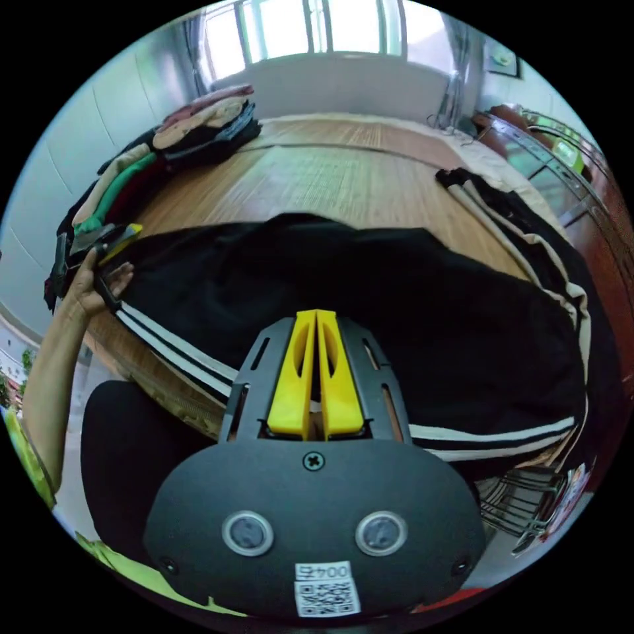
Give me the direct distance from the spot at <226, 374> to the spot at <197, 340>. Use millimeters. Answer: 77 millimeters
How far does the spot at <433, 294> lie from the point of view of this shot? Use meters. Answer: 0.226 meters
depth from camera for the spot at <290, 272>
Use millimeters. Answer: 265 millimeters
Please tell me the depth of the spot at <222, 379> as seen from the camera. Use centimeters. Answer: 20.3 centimeters
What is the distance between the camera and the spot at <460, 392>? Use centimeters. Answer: 18.0 centimeters
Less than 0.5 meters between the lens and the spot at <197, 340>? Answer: yes
